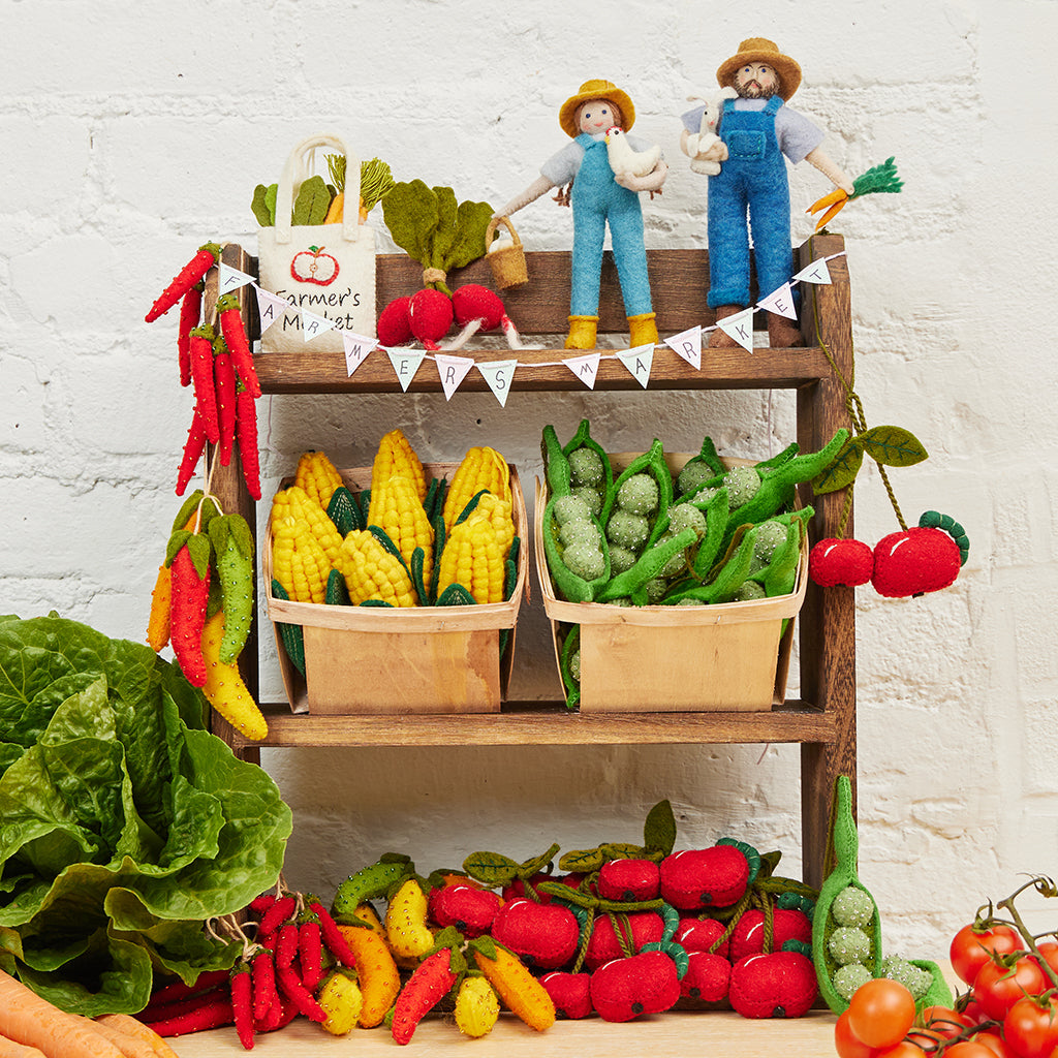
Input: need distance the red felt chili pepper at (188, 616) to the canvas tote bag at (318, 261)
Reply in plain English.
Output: Measured point to point, the red felt chili pepper at (188, 616) and the canvas tote bag at (318, 261) are 18.2cm apart.
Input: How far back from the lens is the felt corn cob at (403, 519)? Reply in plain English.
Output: The picture puts the felt corn cob at (403, 519) at a depth of 67.6cm.
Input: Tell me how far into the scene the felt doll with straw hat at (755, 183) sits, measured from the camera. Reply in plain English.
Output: The depth at the felt doll with straw hat at (755, 183) is 69.4cm.
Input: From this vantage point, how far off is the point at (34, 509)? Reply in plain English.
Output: As far as I can tell, the point at (34, 509) is 77.0cm from the camera.
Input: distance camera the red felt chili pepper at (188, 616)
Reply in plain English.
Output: The depth at the red felt chili pepper at (188, 616) is 63.9cm.
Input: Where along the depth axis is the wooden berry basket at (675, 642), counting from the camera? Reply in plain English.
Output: Looking through the camera, the wooden berry basket at (675, 642) is about 65.4cm away.
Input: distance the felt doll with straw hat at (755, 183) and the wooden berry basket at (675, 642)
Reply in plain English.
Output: The vector from the felt doll with straw hat at (755, 183) to the wooden berry basket at (675, 642) has a length of 22.6cm.
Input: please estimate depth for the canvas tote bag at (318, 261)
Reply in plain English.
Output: The canvas tote bag at (318, 261) sits 68.9cm from the camera.
